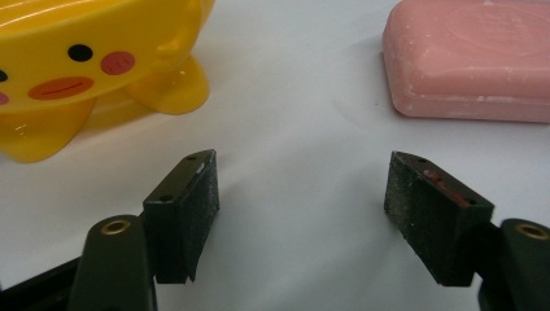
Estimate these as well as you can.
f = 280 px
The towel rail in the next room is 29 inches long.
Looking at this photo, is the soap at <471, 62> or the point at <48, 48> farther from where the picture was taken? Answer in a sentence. Comparing the soap at <471, 62> with the point at <48, 48>, the object at greater depth is the soap at <471, 62>.
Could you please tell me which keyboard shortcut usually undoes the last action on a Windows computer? Ctrl+Z
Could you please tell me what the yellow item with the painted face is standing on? The yellow item is standing on a plain white surface.
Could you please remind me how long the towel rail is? 29 inches
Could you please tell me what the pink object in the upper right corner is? It is a bar of soap.
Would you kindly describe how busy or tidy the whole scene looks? The scene looks simple and tidy, with only a couple of colourful items towards the top corners. Two dark gripper fingers reach in from the bottom, and the space between them is empty.
